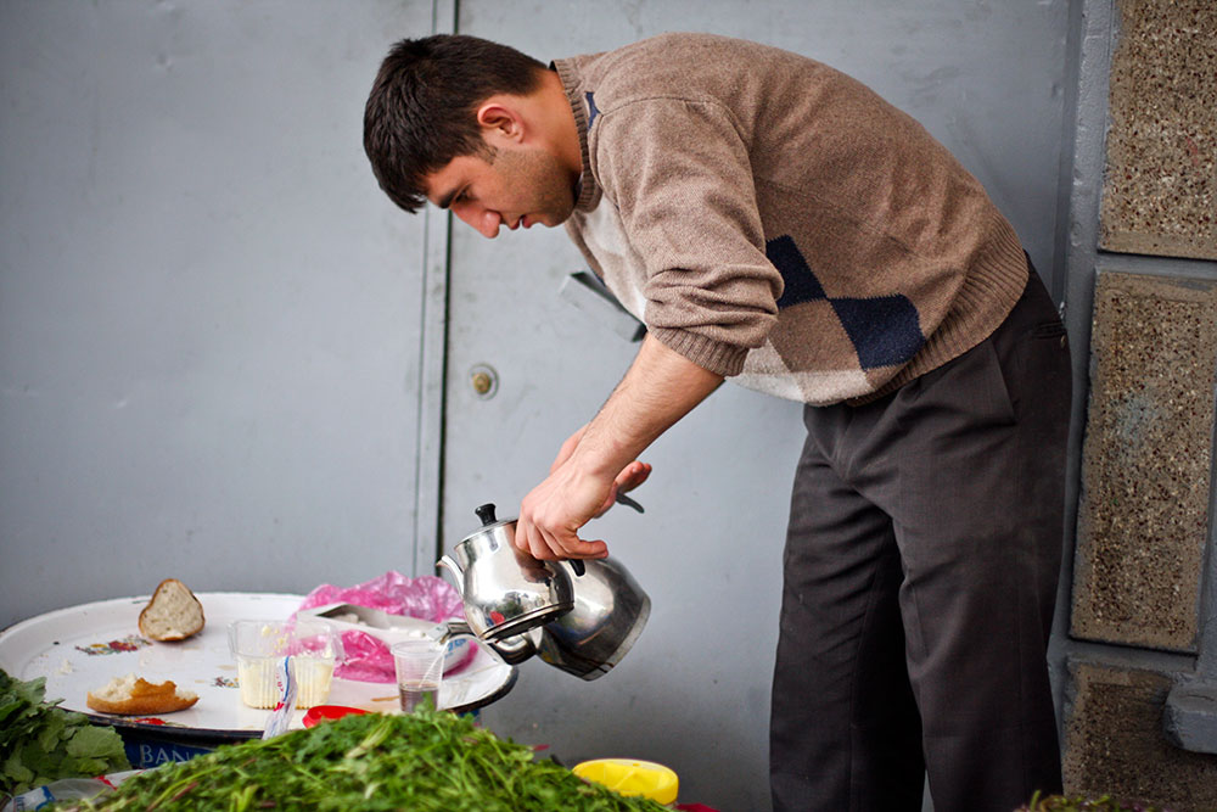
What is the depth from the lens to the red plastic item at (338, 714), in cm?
155.1
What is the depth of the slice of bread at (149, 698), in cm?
163.7
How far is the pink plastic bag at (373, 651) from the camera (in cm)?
227.7
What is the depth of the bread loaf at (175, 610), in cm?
202.0
